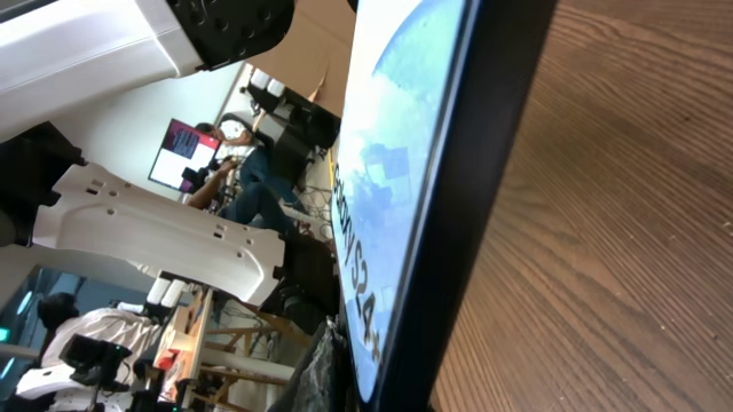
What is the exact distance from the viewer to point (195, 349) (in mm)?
1487

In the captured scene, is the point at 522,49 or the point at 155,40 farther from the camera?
the point at 155,40

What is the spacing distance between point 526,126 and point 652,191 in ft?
0.514

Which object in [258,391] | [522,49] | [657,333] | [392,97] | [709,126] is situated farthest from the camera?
[258,391]

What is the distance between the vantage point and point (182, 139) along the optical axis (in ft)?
12.055

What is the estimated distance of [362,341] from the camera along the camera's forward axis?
70 millimetres

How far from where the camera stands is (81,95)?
223mm

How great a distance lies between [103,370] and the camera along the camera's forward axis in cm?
100.3

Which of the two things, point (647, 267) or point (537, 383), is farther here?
point (537, 383)

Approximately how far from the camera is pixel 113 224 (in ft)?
0.988

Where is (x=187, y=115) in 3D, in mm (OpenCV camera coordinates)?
(-1764, -900, 3705)

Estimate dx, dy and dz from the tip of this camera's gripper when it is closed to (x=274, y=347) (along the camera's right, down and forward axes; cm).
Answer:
(-67.9, 105.3, 273.1)

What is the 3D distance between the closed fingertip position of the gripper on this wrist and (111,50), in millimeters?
218

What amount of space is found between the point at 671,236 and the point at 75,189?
436mm

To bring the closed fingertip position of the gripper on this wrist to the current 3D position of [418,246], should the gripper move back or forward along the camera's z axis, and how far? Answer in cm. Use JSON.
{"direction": "back", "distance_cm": 4.5}

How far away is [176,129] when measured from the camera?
11.971ft

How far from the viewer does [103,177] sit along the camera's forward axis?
312 millimetres

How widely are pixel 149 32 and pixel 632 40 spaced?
1.257 feet

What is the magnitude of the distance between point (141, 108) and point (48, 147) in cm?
390.4

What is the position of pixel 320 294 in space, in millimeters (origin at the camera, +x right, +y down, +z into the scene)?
(-44, 91, 377)

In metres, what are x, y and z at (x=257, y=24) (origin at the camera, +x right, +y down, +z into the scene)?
(-0.058, -0.098, 0.200)

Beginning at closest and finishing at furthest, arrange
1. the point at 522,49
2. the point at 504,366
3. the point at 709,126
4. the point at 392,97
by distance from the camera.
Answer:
the point at 522,49 < the point at 392,97 < the point at 709,126 < the point at 504,366

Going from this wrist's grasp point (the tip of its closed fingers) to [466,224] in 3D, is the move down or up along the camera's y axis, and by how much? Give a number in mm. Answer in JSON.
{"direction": "up", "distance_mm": 32}

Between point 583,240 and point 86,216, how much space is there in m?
0.394

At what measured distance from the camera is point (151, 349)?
1.814 m

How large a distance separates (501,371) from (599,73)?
0.933 feet

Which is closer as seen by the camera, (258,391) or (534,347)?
(534,347)
